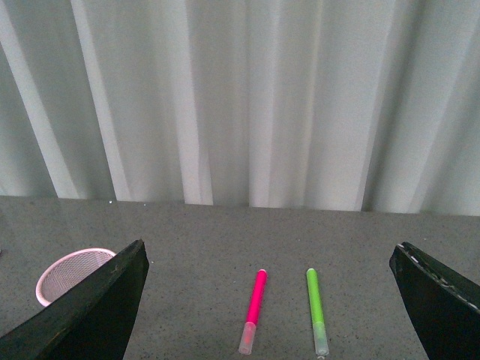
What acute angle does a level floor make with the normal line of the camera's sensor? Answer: 29°
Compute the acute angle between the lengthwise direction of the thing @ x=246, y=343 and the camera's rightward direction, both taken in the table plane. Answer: 76°
